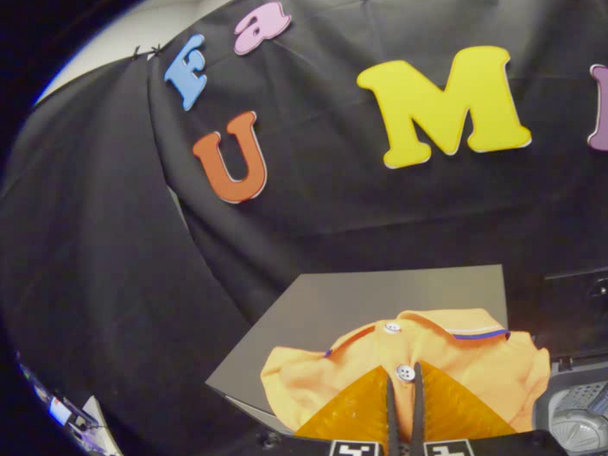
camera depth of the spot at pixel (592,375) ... 201 mm
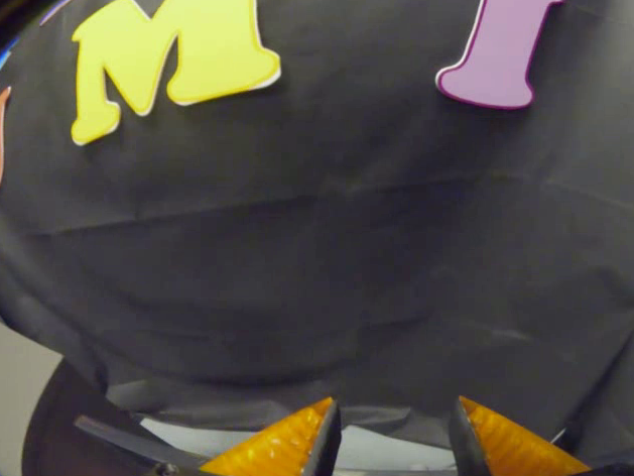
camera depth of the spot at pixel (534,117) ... 345 mm
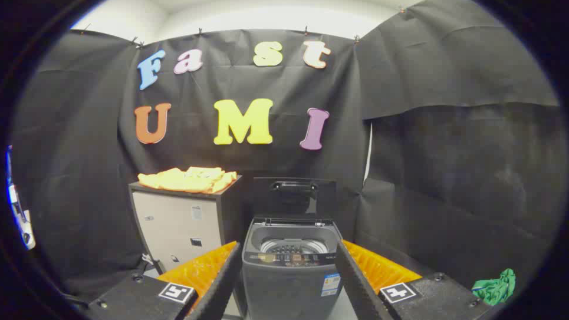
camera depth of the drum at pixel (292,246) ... 731 mm
